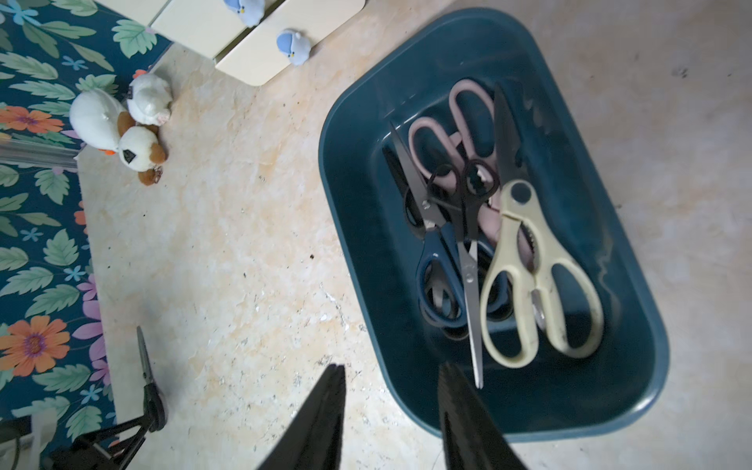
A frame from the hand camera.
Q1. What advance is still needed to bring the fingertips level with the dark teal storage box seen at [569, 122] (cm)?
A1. 8.8 cm.

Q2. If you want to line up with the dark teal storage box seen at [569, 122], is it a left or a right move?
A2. Right.

